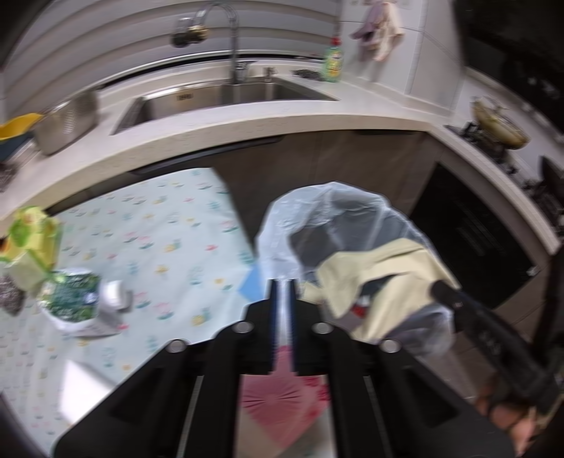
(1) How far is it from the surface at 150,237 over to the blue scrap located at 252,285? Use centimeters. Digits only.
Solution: 14.9
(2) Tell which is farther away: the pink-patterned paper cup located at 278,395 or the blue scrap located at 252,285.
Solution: blue scrap
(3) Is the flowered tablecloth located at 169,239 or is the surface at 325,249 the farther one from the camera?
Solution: surface at 325,249
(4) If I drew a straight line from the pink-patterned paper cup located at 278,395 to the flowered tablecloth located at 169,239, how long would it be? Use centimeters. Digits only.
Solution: 20.6
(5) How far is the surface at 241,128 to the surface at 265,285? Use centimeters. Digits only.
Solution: 28.5
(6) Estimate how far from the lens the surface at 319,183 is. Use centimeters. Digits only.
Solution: 57.8
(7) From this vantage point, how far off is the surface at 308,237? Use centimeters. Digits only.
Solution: 32.7
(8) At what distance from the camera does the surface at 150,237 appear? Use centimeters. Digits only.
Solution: 23.7
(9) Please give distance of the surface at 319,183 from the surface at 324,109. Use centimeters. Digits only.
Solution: 20.6
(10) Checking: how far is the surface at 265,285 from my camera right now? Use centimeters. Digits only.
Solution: 19.1
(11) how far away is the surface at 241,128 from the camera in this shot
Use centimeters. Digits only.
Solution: 35.1
